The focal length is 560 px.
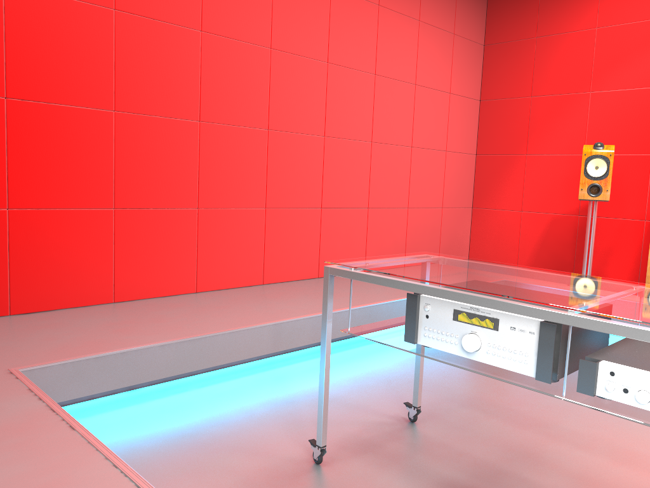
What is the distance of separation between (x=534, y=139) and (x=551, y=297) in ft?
12.8

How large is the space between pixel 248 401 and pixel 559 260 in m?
3.38

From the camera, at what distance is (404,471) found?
1865 millimetres

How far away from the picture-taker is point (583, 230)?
4641 mm

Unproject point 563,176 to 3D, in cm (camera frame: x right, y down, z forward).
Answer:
(201, -57, 474)

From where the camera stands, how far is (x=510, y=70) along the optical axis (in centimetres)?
503

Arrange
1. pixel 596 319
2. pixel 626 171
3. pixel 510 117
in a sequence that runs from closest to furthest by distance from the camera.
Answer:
pixel 596 319
pixel 626 171
pixel 510 117

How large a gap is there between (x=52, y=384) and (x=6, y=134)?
122 cm

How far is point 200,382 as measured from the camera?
8.50 feet

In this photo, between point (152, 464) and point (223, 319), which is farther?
point (223, 319)

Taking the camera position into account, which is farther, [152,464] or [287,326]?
[287,326]

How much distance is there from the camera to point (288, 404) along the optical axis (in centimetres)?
238

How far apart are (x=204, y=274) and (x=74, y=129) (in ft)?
3.57

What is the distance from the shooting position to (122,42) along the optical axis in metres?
2.87

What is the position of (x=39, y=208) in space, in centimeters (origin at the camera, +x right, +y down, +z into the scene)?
(-136, -17, 268)

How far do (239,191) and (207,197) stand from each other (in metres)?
0.24

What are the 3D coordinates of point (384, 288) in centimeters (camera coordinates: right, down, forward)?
(40, 30, 377)

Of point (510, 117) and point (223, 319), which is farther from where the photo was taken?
point (510, 117)

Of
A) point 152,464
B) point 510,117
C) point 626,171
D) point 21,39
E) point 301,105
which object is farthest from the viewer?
point 510,117

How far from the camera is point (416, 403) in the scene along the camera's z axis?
7.27 feet

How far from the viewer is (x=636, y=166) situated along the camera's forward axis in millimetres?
4333

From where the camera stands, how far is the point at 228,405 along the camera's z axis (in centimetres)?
235

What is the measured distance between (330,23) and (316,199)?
47.3 inches
